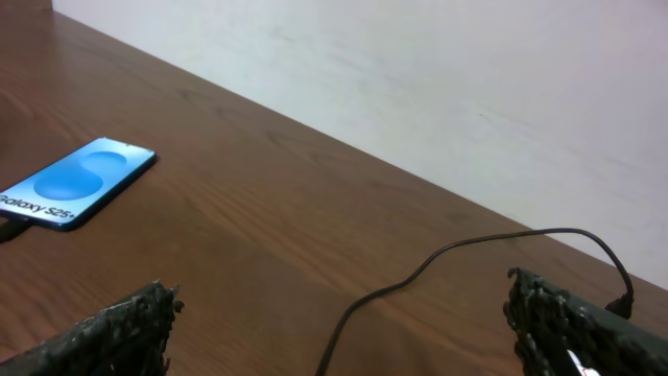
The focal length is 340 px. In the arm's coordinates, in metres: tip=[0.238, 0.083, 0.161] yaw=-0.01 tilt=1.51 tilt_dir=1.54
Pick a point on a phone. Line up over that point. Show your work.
Phone: at (56, 198)
Spot straight below the gripper: below the picture
Error right in the picture ≈ -0.224 m
Error up in the picture ≈ 0.201 m
Picture right, in the arm's axes = (cos(yaw), sin(yaw)) = (cos(-0.01), sin(-0.01)) = (1.000, -0.010)
Picture up, in the arm's axes = (-sin(yaw), cos(yaw)) = (0.010, 1.000)
Move = error right · picture right + error up · picture up = -0.224 · (1.000, -0.010) + 0.201 · (0.010, 1.000) = (-0.222, 0.203) m
Target = tip + move = (0.238, 0.083) + (-0.222, 0.203) = (0.016, 0.286) m
Distance to move = √((-0.222)² + 0.203²) = 0.301 m
Lined up already (within 0.02 m)? 0.301 ≥ 0.02, so no
